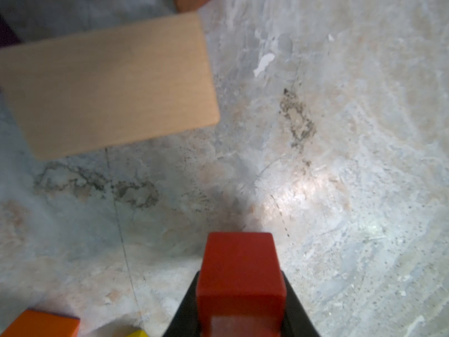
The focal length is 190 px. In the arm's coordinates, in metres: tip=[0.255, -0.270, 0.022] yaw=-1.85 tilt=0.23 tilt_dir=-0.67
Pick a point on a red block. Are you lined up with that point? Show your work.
Red block: at (257, 300)
Spot straight below the gripper: (238, 278)
Offset right in the picture ≈ 0.005 m
Offset up in the picture ≈ 0.017 m (measured in the arm's xy plane; from this camera angle, the point appears below the landing spot)
Picture right, in the arm's axes = (cos(yaw), sin(yaw)) = (cos(-1.85), sin(-1.85)) = (-0.276, -0.961)
Picture up, in the arm's axes = (-sin(yaw), cos(yaw)) = (0.961, -0.276)
Move = offset right × picture right + offset up × picture up = 0.005 × (-0.276, -0.961) + 0.017 × (0.961, -0.276) = (0.015, -0.009) m
Goal = tip + move = (0.255, -0.270) + (0.015, -0.009) = (0.270, -0.279) m
Length of the move = √(0.015² + (-0.009)²) = 0.017 m
Lined up (within 0.02 m)? 0.017 < 0.02, so yes
